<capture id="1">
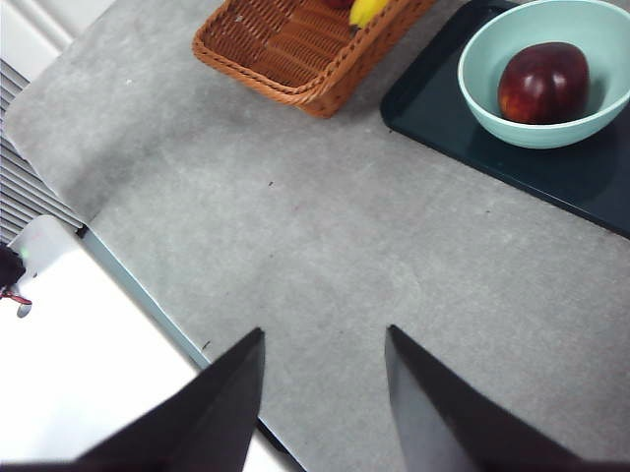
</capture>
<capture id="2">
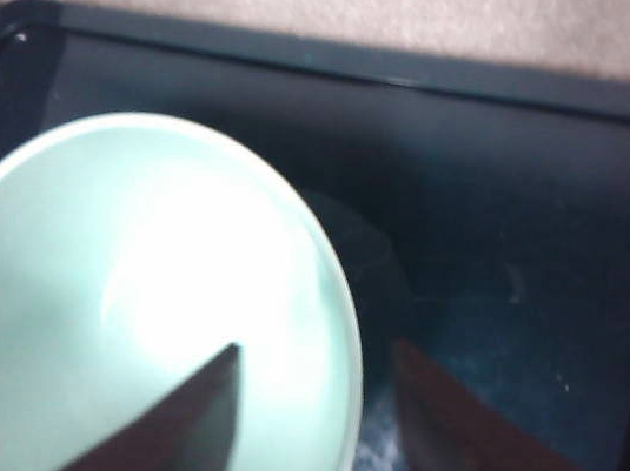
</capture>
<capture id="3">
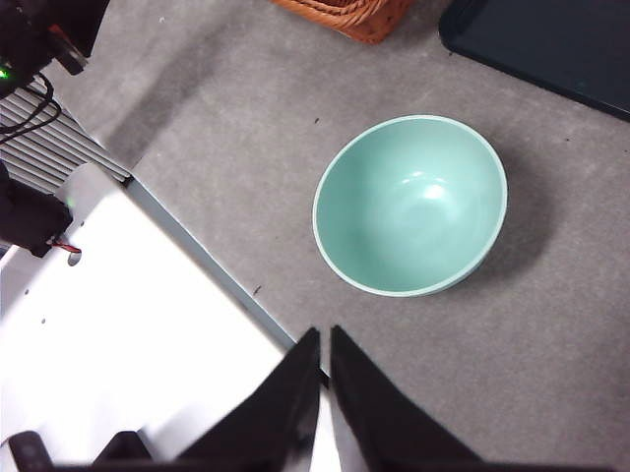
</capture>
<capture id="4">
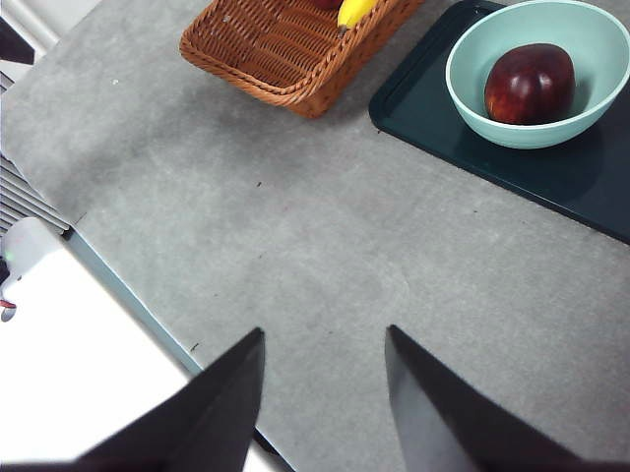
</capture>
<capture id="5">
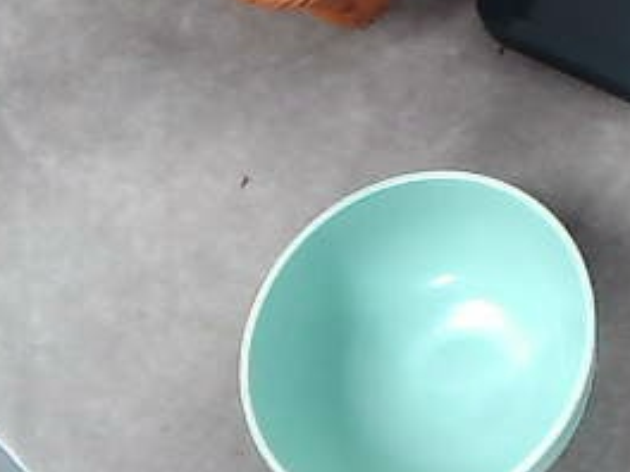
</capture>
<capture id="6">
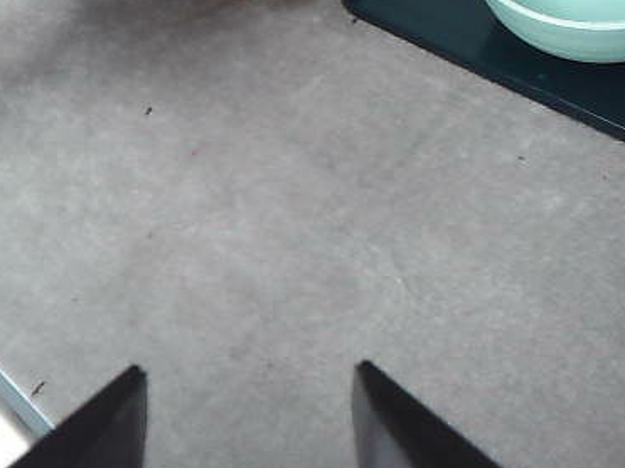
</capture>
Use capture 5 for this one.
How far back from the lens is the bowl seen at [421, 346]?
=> ~393 mm
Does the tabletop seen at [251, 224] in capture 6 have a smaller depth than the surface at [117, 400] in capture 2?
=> nope
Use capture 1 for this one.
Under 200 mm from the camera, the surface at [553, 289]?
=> nope
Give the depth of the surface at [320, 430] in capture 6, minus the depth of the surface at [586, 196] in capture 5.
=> -77 mm
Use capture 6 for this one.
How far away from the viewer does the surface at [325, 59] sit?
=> ~394 mm
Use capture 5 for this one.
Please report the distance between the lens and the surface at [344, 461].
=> ~372 mm
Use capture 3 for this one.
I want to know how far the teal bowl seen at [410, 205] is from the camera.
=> ~327 mm
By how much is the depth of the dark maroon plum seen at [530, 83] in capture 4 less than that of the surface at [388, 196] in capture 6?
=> 49 mm
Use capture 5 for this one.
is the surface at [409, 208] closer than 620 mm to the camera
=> yep
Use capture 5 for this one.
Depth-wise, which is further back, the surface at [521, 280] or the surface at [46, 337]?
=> the surface at [46, 337]
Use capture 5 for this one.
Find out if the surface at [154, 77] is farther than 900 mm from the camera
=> nope
